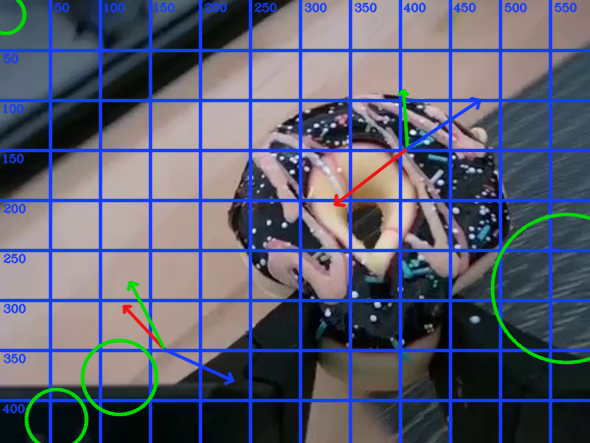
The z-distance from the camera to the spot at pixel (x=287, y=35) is 21.0 cm.
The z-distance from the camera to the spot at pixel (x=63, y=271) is 16.6 cm.
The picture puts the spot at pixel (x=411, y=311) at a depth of 8.3 cm.
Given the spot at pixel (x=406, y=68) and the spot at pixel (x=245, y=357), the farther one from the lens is the spot at pixel (x=406, y=68).
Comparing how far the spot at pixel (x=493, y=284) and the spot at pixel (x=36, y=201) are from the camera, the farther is the spot at pixel (x=36, y=201).
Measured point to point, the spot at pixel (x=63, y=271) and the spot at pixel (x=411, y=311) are 14.4 cm apart.
